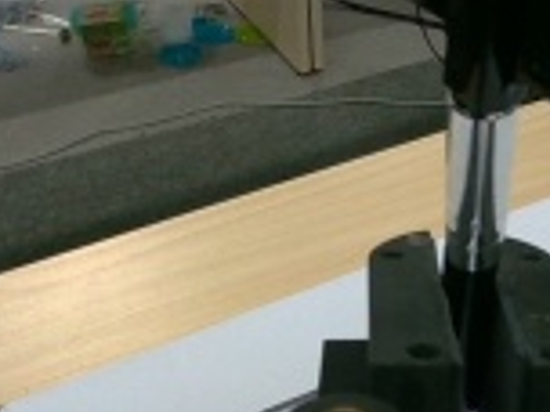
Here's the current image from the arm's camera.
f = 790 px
### What's the distance from my viewpoint to the surface at [34, 19] (metres)?
about 2.03m

### How far does the surface at [12, 363] lie from the point of view of this shot (metres)?
about 0.33m

### Depth-wise, which is further back, the surface at [425, 301] or the surface at [70, 70]?
the surface at [70, 70]

### Work out how far the surface at [197, 135] is from the camera's viewpoint. (Unit: metres)
about 1.60m

### Find the distance between the surface at [548, 110] and the camera. (Unit: metres)
about 0.45m

